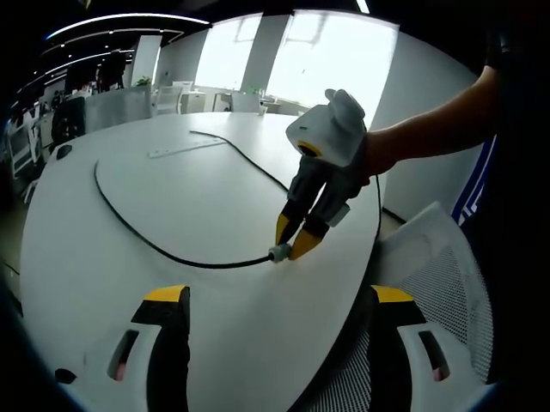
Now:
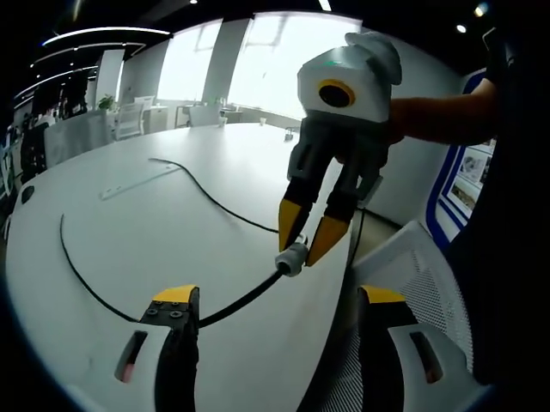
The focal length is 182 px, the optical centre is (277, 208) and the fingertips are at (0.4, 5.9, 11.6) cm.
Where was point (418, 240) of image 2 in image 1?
[442, 222]
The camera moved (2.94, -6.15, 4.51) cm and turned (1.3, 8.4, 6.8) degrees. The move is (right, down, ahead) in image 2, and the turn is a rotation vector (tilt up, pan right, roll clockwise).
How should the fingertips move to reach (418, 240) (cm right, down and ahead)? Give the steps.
In image 1: (442, 222)
Lens distortion: too large to triangulate
Depth ≈ 23.9 cm
Right of the camera ≈ 24.2 cm
Down from the camera ≈ 5.6 cm
From the fingertips = (right, down, depth) - fingertips = (24.2, 5.6, 23.9) - (0.4, 5.9, 11.6) = (23.8, -0.3, 12.3) cm
Between the fingers? no
